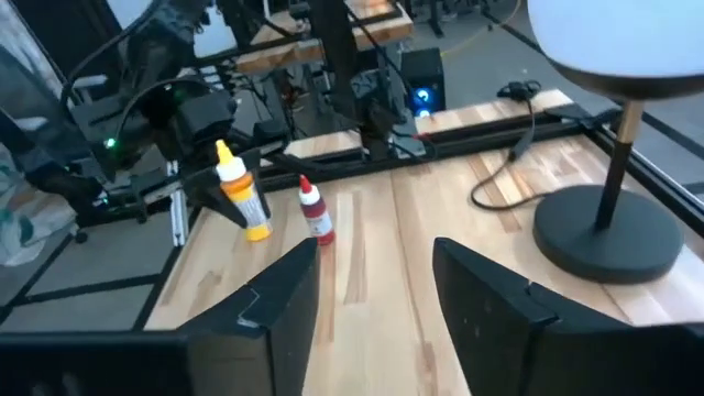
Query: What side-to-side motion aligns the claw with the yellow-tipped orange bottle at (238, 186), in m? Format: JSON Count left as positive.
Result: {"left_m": 0.126}
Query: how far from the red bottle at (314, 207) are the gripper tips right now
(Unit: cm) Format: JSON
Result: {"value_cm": 40.6}
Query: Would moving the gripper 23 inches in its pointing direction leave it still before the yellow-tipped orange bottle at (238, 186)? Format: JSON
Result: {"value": false}
